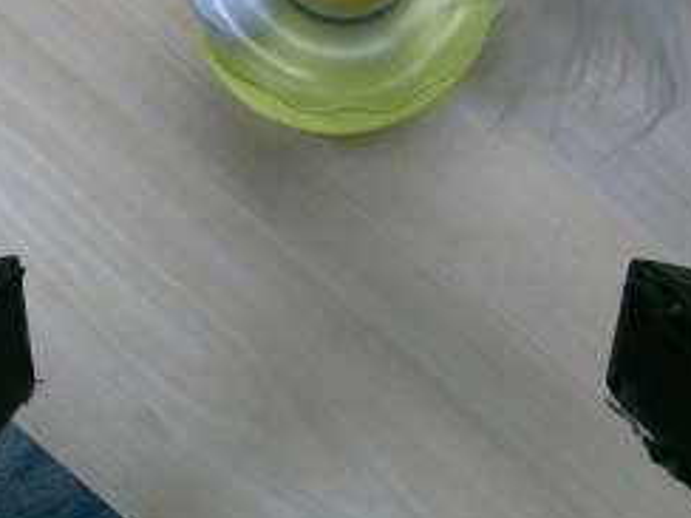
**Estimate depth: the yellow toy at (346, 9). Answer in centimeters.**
15.2 centimeters.

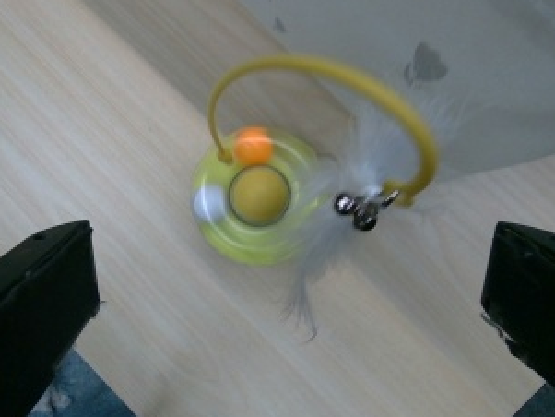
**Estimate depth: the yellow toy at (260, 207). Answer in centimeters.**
23.5 centimeters.

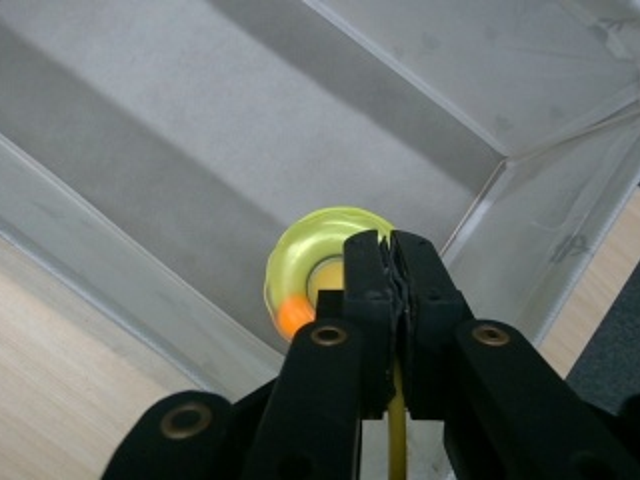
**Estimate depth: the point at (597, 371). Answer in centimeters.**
102.6 centimeters.

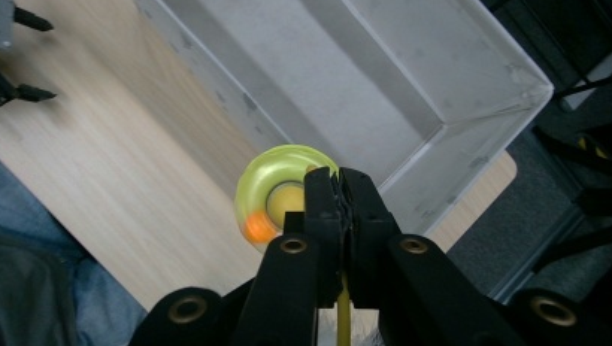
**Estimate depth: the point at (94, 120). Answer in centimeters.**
46.1 centimeters.

